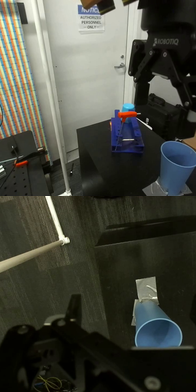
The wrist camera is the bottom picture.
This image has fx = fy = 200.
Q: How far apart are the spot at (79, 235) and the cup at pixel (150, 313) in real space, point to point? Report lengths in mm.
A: Looks like 1291 millimeters.
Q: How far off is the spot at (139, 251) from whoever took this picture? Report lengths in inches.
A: 18.9 inches from the camera.
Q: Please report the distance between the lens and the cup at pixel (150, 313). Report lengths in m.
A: Depth: 0.438 meters.
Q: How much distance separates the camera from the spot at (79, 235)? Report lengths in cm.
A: About 159.4 centimeters from the camera.
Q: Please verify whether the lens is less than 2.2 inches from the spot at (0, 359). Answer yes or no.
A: No
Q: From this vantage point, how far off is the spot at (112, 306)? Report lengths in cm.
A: That's 54.0 centimeters.
